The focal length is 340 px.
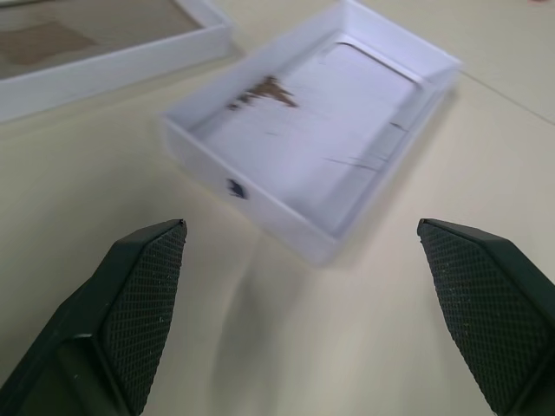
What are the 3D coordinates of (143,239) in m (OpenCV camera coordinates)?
(-0.029, 0.007, 0.076)

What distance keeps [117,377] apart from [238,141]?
149 millimetres

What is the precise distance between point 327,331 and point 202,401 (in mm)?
56

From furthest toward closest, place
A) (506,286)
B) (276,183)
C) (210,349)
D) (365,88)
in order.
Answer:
(365,88)
(276,183)
(210,349)
(506,286)

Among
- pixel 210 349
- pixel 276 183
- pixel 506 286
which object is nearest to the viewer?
pixel 506 286

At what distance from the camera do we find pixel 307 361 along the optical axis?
0.134 metres

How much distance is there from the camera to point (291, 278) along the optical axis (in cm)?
15.4

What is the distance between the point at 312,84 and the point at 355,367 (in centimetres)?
18.2

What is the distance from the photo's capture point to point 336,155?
205 mm

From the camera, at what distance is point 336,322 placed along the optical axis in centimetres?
14.6

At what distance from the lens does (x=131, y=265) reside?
67 millimetres

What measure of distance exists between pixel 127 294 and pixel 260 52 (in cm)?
19.4

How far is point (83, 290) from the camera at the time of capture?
0.204 ft

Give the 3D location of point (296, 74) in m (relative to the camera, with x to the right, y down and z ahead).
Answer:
(0.016, -0.093, 0.240)

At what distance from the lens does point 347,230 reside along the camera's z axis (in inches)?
6.50

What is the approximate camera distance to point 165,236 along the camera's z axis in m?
0.085

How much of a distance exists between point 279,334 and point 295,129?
0.122 metres

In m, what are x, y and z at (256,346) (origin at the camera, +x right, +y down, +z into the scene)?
(-0.007, 0.055, 0.134)

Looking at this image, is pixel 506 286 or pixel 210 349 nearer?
pixel 506 286

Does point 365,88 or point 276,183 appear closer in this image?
point 276,183

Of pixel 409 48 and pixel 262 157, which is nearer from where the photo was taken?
pixel 262 157

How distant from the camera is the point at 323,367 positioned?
13.4cm

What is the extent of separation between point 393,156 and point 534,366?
0.513ft
